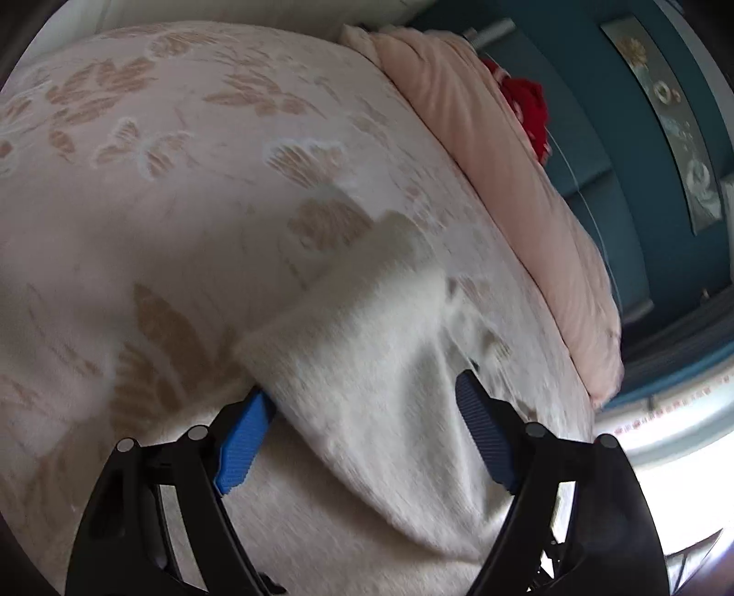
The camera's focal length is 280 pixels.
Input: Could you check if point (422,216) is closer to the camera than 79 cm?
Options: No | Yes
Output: Yes
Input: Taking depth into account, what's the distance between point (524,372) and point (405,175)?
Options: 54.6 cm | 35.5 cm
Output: 35.5 cm
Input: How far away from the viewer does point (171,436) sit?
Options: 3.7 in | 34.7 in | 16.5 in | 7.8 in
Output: 3.7 in
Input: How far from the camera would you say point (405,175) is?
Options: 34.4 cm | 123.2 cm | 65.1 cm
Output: 34.4 cm
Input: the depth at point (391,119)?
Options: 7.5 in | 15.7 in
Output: 15.7 in
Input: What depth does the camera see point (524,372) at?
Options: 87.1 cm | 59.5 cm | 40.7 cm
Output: 40.7 cm
